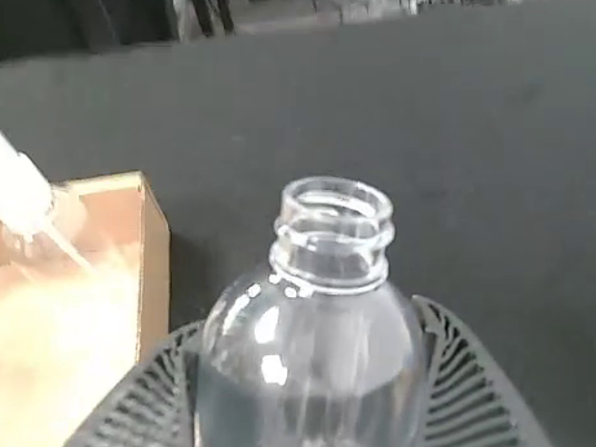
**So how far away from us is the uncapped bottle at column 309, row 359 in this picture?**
0.104 m.

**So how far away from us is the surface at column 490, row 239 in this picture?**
0.312 m.

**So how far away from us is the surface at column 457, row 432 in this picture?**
0.091 m.

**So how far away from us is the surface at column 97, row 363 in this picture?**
0.315 m.

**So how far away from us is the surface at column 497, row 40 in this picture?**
0.389 m.

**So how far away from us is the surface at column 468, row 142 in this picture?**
0.349 m.

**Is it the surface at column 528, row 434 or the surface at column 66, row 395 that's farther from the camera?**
The surface at column 66, row 395.

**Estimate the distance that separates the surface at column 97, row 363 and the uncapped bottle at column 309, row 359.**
0.242 m.

